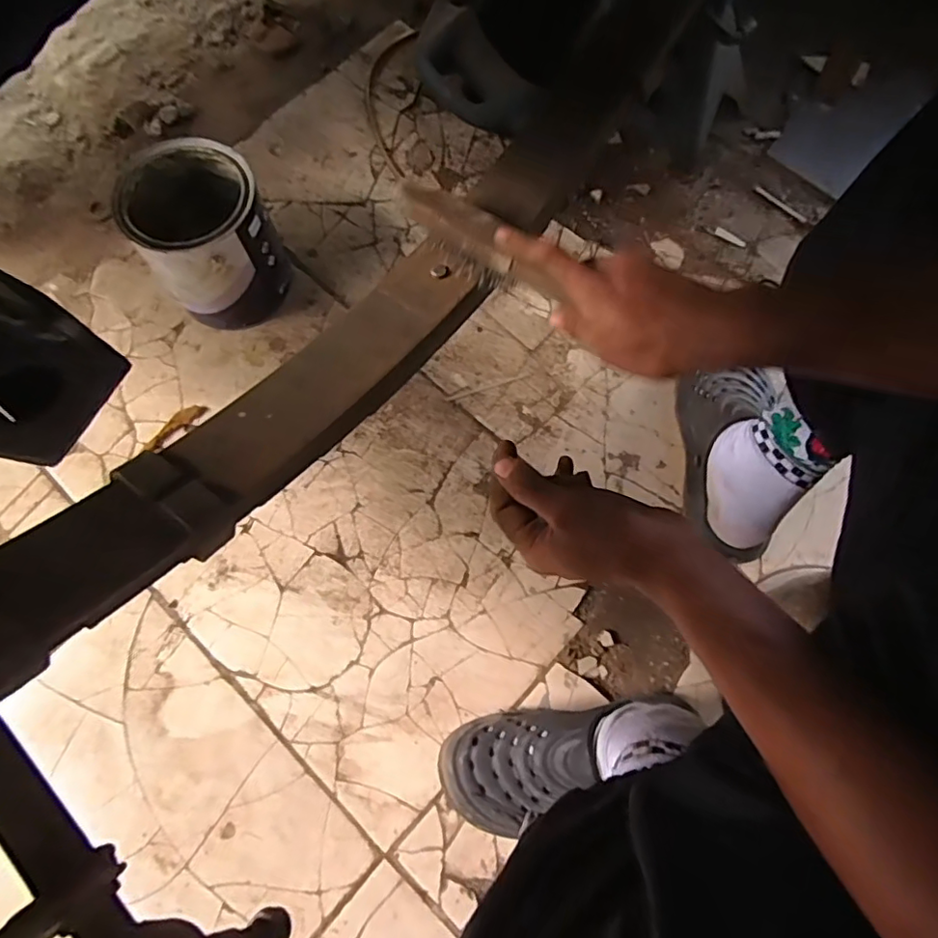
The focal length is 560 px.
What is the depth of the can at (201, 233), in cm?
68.3
